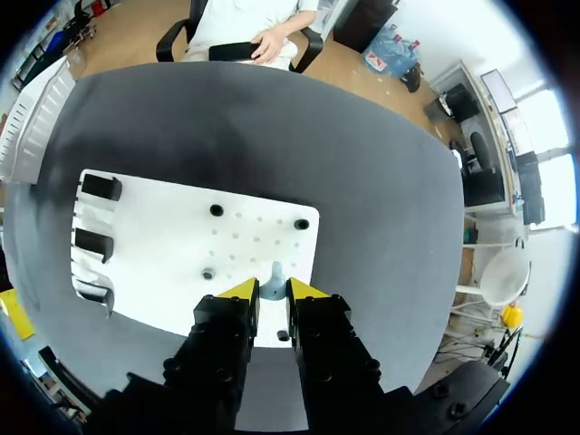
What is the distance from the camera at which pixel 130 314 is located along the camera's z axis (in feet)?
0.467

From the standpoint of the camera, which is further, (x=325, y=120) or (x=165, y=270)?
(x=325, y=120)

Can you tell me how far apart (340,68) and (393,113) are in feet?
4.625

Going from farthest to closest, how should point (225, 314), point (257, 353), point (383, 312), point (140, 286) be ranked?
point (383, 312) → point (257, 353) → point (140, 286) → point (225, 314)

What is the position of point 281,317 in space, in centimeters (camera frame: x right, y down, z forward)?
(0.2, 10.9, 17.6)

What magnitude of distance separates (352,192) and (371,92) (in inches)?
60.34

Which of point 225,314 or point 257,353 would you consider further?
point 257,353

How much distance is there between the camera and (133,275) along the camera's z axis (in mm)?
149

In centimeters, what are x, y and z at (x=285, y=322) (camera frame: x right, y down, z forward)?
(0.7, 11.5, 17.6)

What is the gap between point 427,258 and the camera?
0.235 m

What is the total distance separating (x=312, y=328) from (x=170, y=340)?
0.185 meters

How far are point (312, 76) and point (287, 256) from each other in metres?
1.395

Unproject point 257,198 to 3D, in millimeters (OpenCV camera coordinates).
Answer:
(-21, -13, 183)

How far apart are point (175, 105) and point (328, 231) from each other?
0.763ft

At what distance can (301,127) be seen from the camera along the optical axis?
8.17 inches

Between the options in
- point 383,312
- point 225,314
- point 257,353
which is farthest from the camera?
point 383,312

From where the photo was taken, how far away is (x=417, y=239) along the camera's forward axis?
23.2 centimetres

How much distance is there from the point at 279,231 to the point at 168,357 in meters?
0.207

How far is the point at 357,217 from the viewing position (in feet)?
0.692

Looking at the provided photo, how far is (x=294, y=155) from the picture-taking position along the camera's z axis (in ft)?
0.663

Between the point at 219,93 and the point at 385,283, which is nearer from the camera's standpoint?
the point at 219,93

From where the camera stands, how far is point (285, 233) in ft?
0.607

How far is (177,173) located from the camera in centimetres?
17.5
